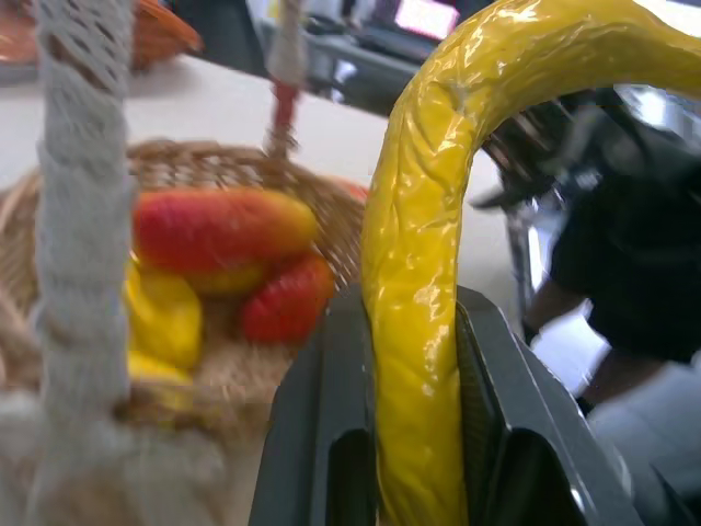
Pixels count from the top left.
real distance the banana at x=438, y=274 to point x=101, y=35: 2.8 in
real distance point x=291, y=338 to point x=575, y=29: 8.5 in
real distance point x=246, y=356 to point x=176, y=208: 3.8 in
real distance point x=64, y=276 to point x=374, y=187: 2.8 in
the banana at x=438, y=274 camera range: 2.9 in
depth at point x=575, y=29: 3.4 in
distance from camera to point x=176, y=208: 8.7 in
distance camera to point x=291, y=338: 10.4 in
